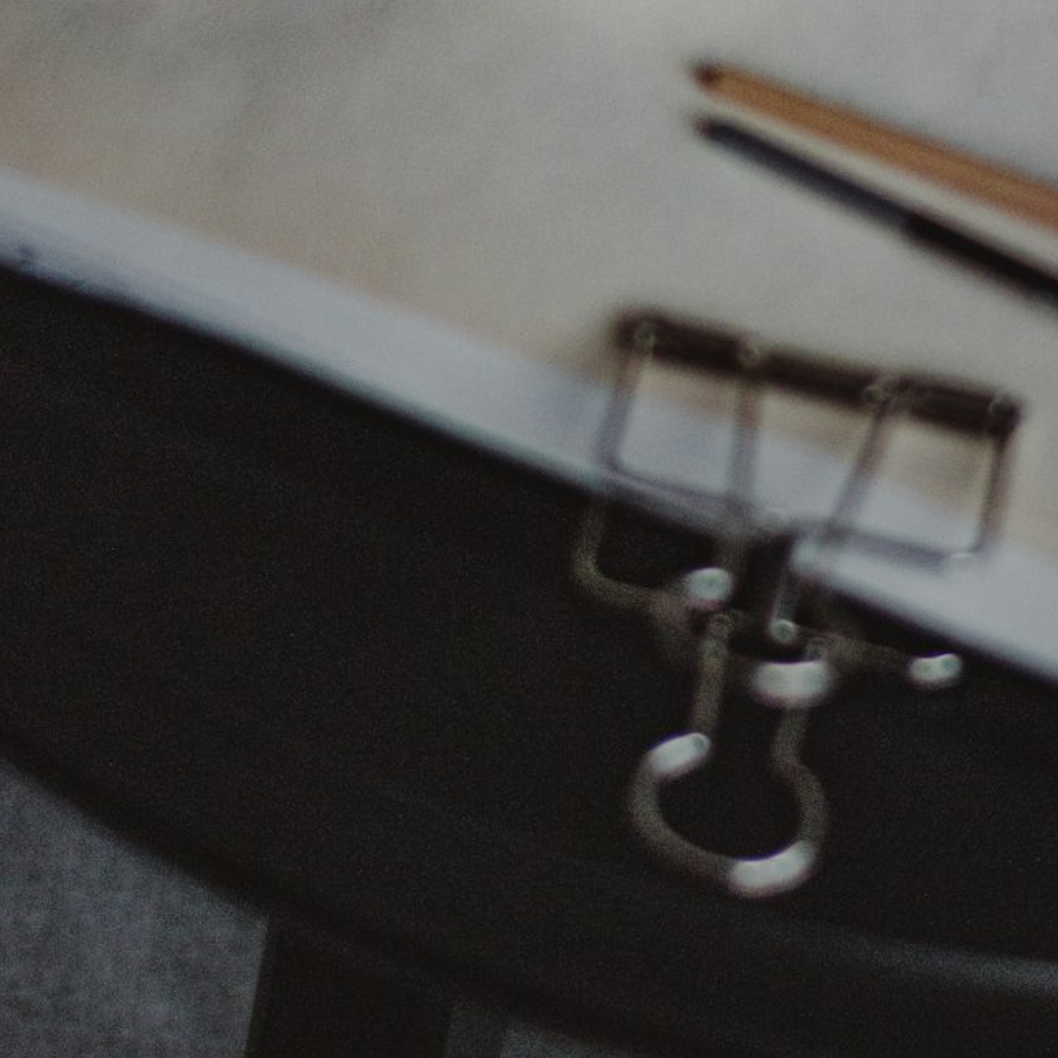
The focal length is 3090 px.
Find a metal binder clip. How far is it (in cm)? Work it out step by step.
Pixel: (761, 575)
Opposite edges: (718, 887), (796, 352)
Span in pixels = sqrt((796 - 718)^2 + (887 - 352)^2) = 541 px
Physical span ≈ 5.8 cm
Depth = focal length * physical span / span in pixels = 3090 * 5.8 / 541 = 33.1 cm
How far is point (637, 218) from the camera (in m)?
0.339
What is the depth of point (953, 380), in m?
0.334
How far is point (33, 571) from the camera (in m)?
0.332
